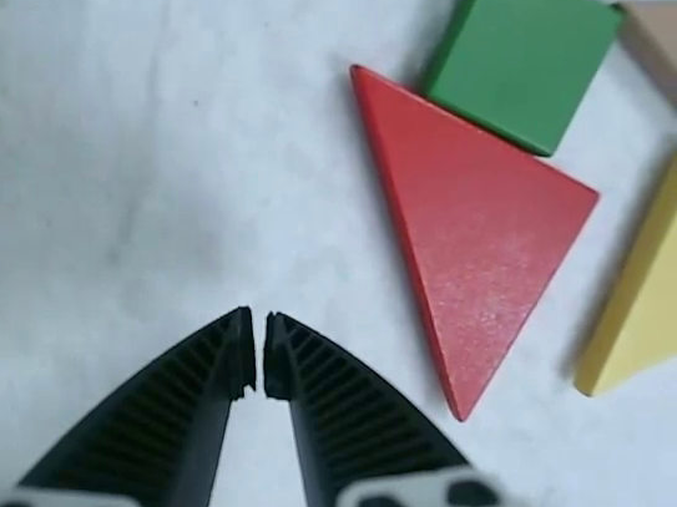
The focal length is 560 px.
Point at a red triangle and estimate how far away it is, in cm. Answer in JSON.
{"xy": [486, 218], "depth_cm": 13.7}
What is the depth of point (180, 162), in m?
0.137
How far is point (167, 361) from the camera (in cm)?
10.8
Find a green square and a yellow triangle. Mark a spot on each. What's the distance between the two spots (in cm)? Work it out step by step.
Green square: pixel (525, 44), depth ~ 12.8 cm
Yellow triangle: pixel (633, 338), depth ~ 14.8 cm
Gap across the image ~ 7.9 cm
Depth gap = 14.8 - 12.8 = 2.0 cm
Distance = sqrt(gap across the image**2 + depth gap**2) = sqrt(7.9**2 + 2.0**2) = 8.1 cm
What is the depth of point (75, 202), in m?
0.137
